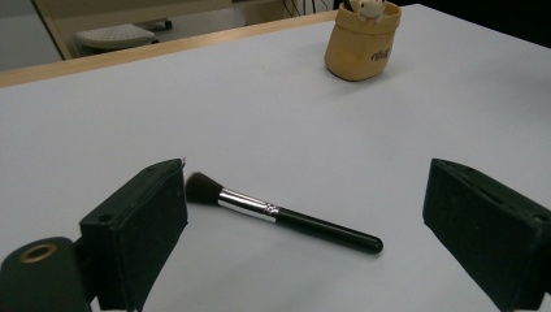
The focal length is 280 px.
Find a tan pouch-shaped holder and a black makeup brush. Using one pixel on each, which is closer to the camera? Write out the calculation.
Tan pouch-shaped holder: pixel (361, 44), depth ≈ 32.4 cm
Black makeup brush: pixel (280, 215), depth ≈ 20.0 cm
Compare the depths: 20.0 < 32.4
Closer to the camera: black makeup brush
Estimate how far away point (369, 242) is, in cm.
18.6
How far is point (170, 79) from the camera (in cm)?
34.5
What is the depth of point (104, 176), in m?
0.230
